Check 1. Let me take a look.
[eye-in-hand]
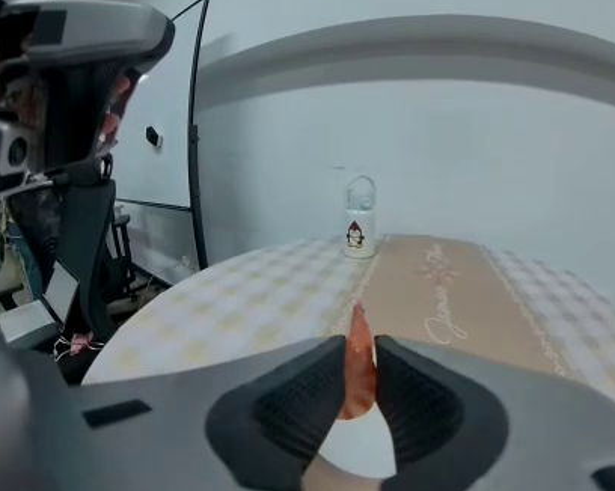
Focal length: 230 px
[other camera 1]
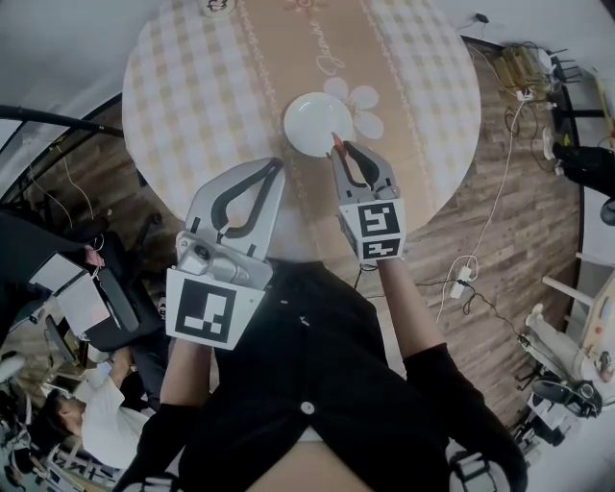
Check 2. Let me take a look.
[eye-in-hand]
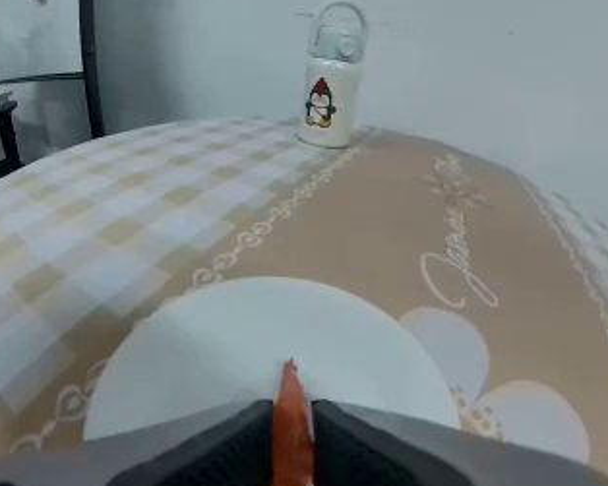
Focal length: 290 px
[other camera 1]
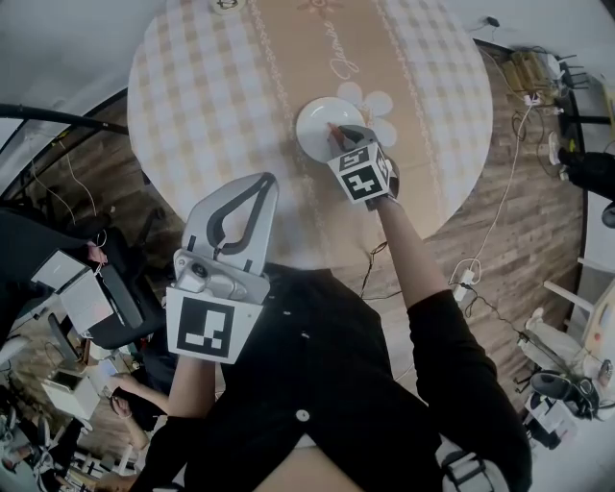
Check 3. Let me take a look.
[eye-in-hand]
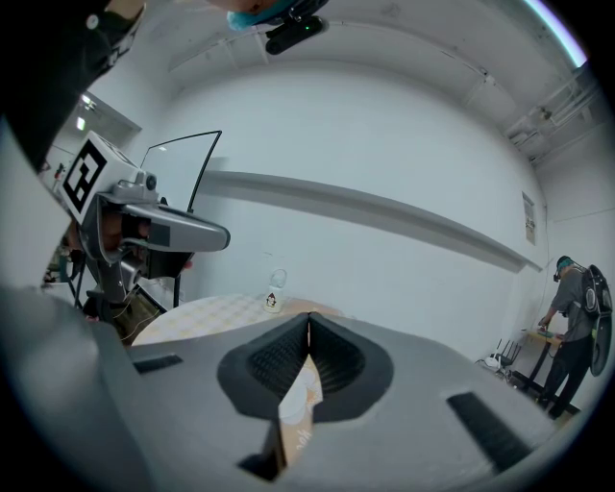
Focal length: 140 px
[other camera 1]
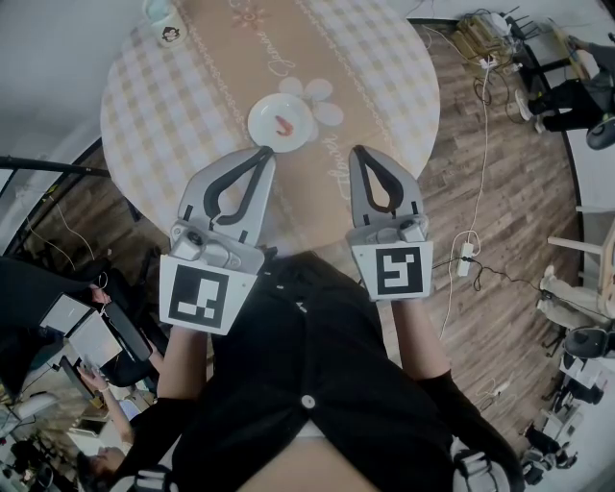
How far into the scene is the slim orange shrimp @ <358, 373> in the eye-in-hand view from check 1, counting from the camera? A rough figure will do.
Roughly 104 mm from the viewpoint.
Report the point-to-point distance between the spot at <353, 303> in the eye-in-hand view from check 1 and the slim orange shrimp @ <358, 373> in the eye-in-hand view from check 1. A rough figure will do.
approx 292 mm
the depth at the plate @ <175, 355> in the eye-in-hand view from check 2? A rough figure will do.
The camera is 119 mm from the plate @ <175, 355> in the eye-in-hand view from check 2.
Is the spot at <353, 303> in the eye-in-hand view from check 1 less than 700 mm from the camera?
yep
